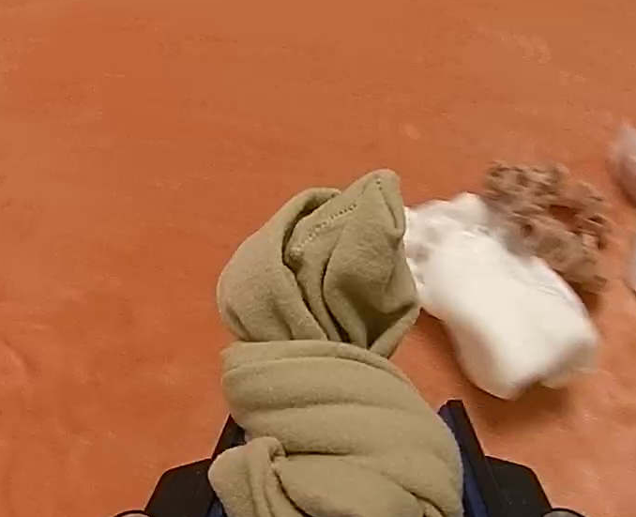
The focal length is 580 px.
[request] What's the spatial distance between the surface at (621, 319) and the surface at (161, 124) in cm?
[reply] about 24.2 cm
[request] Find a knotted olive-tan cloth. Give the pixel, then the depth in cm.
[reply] (332, 408), 8.7 cm
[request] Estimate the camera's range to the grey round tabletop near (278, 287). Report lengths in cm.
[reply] not in this picture
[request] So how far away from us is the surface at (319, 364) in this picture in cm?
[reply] about 9.1 cm
